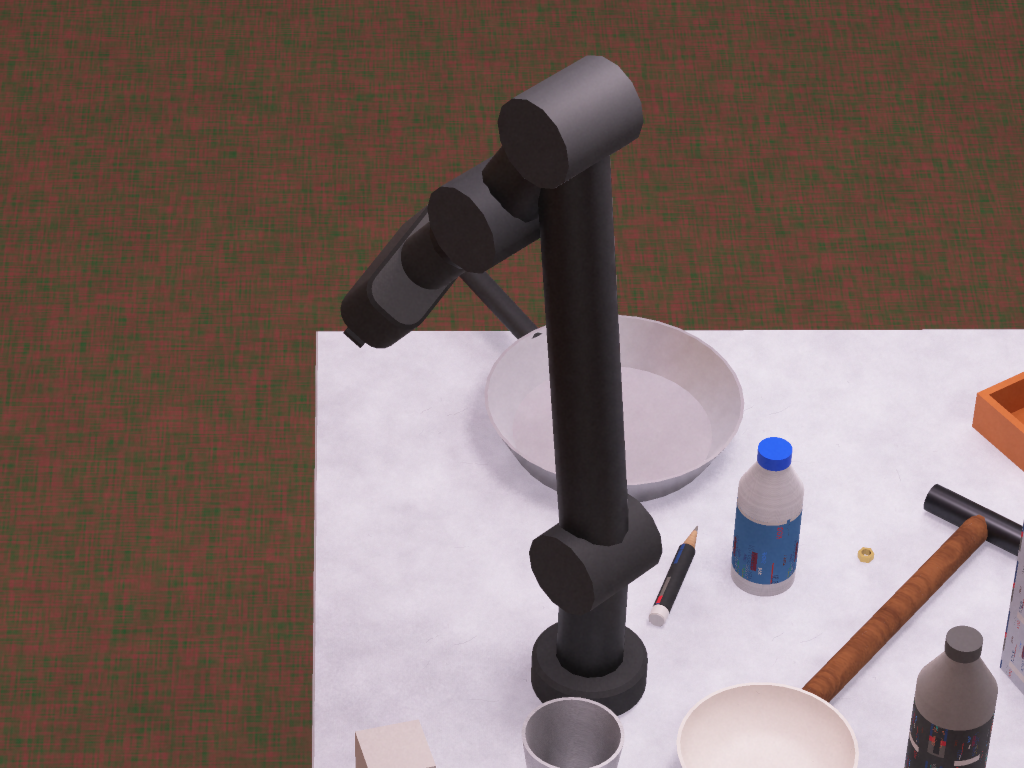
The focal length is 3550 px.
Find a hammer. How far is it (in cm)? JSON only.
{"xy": [919, 584], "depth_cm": 312.9}
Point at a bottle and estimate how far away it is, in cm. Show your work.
Position in the image: (767, 522)
Opposite edges: (736, 513), (800, 519)
Size in the image = √((800 - 736)² + (519 - 513)²) = 64 px
True size ≈ 5.6 cm
Depth = focal length · true size / size in the image = 3550 · 5.6 / 64 = 310.6 cm
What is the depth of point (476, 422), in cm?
331.5
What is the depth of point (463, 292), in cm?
446.4
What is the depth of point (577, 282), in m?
2.767
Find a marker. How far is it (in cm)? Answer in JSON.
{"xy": [673, 580], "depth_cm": 313.8}
